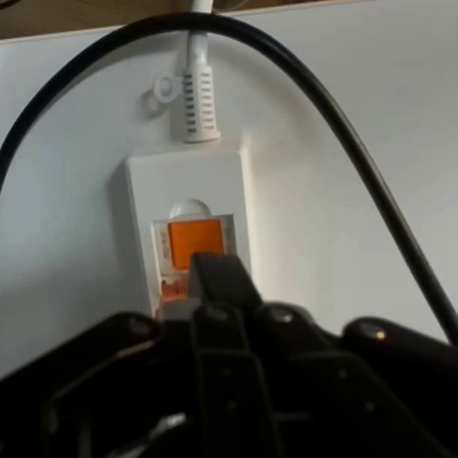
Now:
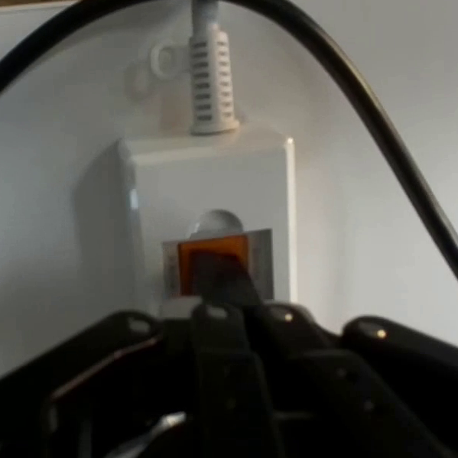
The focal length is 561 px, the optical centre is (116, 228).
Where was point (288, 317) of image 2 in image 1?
on the gripper
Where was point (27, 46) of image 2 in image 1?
[65, 72]
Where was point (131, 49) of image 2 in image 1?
[147, 73]
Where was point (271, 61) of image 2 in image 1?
[260, 84]
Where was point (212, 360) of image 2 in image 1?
on the gripper
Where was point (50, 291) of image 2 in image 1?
[84, 258]
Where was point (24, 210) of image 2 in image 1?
[66, 193]
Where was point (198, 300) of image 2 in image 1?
on the gripper
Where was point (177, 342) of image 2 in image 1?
on the gripper
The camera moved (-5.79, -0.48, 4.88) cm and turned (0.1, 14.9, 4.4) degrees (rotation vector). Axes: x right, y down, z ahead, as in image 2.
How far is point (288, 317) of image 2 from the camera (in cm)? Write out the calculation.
Match in image 1: it moves with the camera, so can't triangulate
Depth by eye: about 12.7 cm
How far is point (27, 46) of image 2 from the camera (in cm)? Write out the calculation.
Match in image 1: (65, 72)
Lens distortion: small
Without the rotation = (65, 72) rotated by (-0.1, -14.9, -4.4) degrees = (-102, 74)
Disparity in x = -102 - 27 = -129 px
Pixels from centre = -102 - 116 = -218 px
Depth = (focal length * move right - pixels from centre * move ahead) / disparity = (561 * (-5.79) - (-218) * 4.88) / (-129) = (-3248.19 - (-1063.84)) / (-129) = -2184.35 / (-129) = 16.9 cm
